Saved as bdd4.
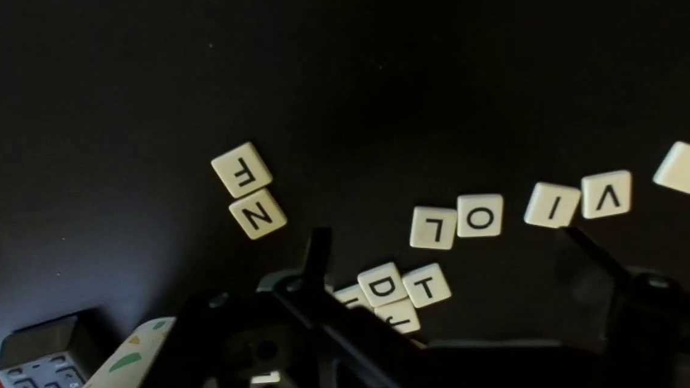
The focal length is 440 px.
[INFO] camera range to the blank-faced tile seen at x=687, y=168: 0.18 m
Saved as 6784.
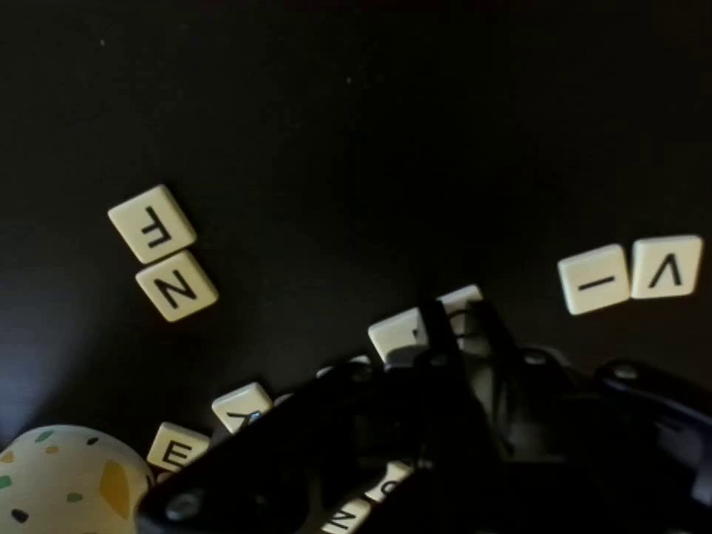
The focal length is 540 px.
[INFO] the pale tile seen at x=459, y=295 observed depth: 0.17 m
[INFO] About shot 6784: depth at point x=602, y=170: 0.16 m
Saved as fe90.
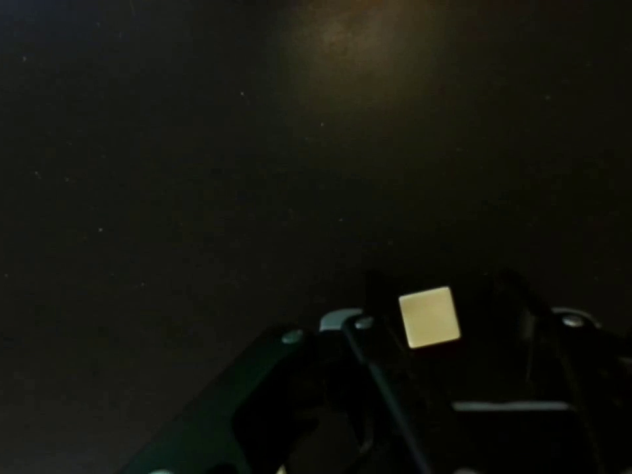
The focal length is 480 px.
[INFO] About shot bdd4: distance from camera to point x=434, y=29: 0.16 m
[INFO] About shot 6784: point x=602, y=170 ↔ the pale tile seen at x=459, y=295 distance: 0.06 m
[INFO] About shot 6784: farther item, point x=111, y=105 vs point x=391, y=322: point x=391, y=322
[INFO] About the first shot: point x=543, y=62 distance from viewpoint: 0.17 m
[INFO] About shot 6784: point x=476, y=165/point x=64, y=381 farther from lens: point x=64, y=381
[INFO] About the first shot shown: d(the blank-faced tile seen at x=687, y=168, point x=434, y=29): 0.12 m
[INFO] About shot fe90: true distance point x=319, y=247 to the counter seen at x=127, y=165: 0.08 m
